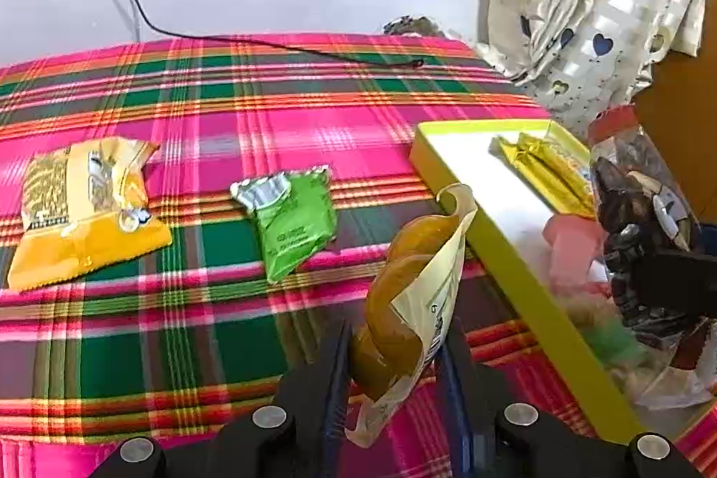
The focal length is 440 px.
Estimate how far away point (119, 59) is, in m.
0.43
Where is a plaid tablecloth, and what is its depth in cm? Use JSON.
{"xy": [106, 348], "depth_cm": 18.7}
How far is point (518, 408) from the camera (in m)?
0.08
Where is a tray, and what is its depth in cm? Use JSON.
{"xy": [506, 270], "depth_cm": 25.7}
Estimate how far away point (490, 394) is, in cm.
8.5
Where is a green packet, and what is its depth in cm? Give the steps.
Pixel: (292, 220)
Endpoints: (257, 232), (331, 201)
Size in the image = √((331 − 257)² + (232 − 201)²) = 80 px
Actual size ≈ 4.6 cm
Depth = focal length × actual size ÷ size in the image = 440 × 4.6 ÷ 80 = 25.3 cm
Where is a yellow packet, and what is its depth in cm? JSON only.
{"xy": [84, 212], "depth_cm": 19.8}
